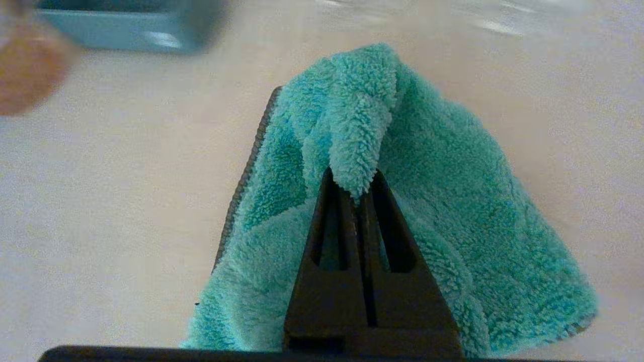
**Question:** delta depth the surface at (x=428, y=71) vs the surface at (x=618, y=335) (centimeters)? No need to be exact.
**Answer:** In this image, the surface at (x=428, y=71) is behind the surface at (x=618, y=335) by roughly 7 centimetres.

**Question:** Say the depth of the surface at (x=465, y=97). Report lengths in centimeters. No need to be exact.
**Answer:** The surface at (x=465, y=97) sits 22 centimetres from the camera.

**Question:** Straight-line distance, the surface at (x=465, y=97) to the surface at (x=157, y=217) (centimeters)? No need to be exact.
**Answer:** The actual distance between the surface at (x=465, y=97) and the surface at (x=157, y=217) is close to 22 centimetres.

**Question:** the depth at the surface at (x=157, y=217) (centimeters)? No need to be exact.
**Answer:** From the lens, the surface at (x=157, y=217) is about 22 centimetres away.

